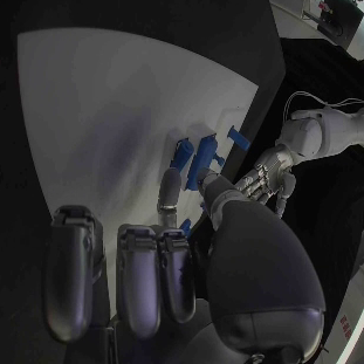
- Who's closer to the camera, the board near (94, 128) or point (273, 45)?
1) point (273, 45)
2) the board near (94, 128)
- 2) the board near (94, 128)
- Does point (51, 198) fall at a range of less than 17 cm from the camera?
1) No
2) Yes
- 2) Yes
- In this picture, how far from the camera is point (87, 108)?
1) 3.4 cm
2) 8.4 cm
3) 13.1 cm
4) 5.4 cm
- 2) 8.4 cm
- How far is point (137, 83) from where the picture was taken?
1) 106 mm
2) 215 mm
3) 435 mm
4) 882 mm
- 1) 106 mm
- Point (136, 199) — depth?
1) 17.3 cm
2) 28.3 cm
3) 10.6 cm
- 1) 17.3 cm
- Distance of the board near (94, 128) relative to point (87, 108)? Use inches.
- 0.5 in
